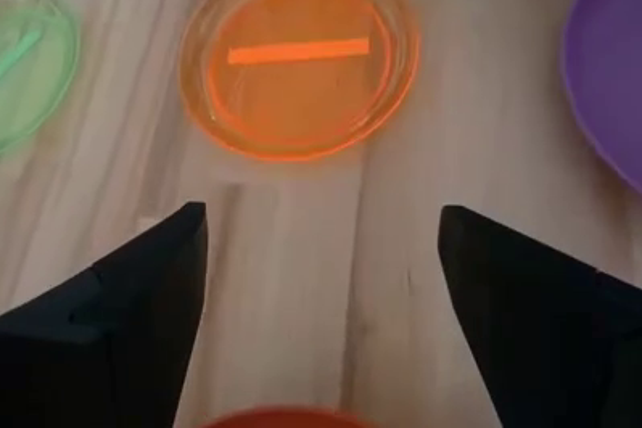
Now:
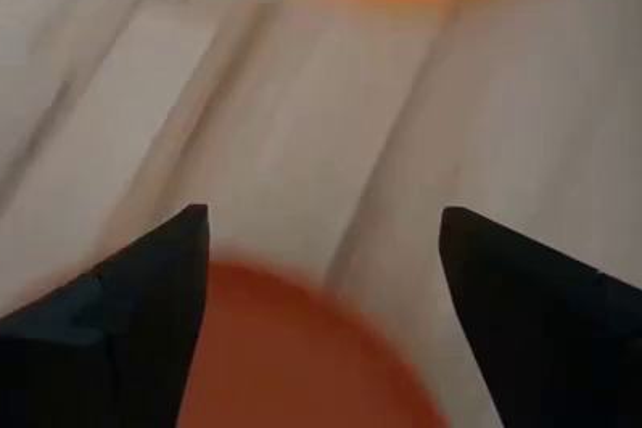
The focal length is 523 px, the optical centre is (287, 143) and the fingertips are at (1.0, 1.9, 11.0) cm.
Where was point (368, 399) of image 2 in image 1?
out of view
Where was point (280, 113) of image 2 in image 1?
[266, 275]
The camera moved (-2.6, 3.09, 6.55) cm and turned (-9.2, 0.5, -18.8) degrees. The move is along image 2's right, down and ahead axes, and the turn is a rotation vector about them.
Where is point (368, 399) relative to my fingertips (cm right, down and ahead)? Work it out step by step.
Same point in image 1: out of view, so can't triangulate
Depth ~ 18.9 cm
Right of the camera = (x - centre x) * depth / focal length = (368 - 287) * 18.9 / 523 = 2.9 cm
Down from the camera = (y - centre y) * depth / focal length = (399 - 143) * 18.9 / 523 = 9.3 cm
Offset = (right, down, depth) - fingertips = (2.9, 9.3, 18.9) - (1.0, 1.9, 11.0) = (1.9, 7.4, 7.9) cm
Is that point where the fingertips would close? no
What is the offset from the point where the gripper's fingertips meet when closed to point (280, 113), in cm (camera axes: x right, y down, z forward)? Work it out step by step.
Same point in image 1: (266, 275)
Lens distortion: small
Corrected for the turn = (266, 275) rotated by (9.2, -0.5, 18.8) degrees = (235, 176)
Disparity in y = 176 - 113 = 63 px
Pixels from centre = 176 - 143 = 33 px
Depth = (focal length * move down - pixels from centre * move ahead) / disparity = (523 * 3.09 - 33 * 6.55) / 63 = (1616.07 - 216.15) / 63 = 1399.92 / 63 = 22.2 cm
Right of the camera = (x - centre x) * depth / focal length = (280 - 287) * 22.2 / 523 = -0.3 cm
Down from the camera = (y - centre y) * depth / focal length = (113 - 143) * 22.2 / 523 = -1.3 cm
Offset = (right, down, depth) - fingertips = (-0.3, -1.3, 22.2) - (1.0, 1.9, 11.0) = (-1.3, -3.2, 11.2) cm
Is that point where the fingertips would close? no
